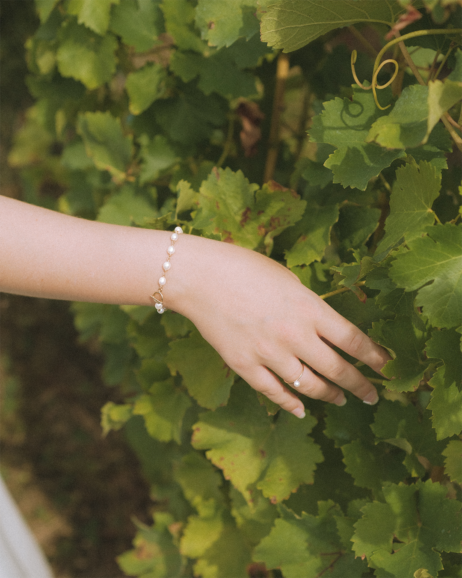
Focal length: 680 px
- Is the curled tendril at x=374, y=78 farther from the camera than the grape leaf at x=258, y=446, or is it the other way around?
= grape leaf
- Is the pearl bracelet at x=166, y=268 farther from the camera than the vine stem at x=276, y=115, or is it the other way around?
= vine stem
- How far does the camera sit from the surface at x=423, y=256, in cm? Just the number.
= 39.5
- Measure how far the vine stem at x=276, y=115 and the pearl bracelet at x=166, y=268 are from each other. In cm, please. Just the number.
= 23.7
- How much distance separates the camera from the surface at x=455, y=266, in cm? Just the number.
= 39.2
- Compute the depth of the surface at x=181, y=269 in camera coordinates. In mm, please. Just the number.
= 450
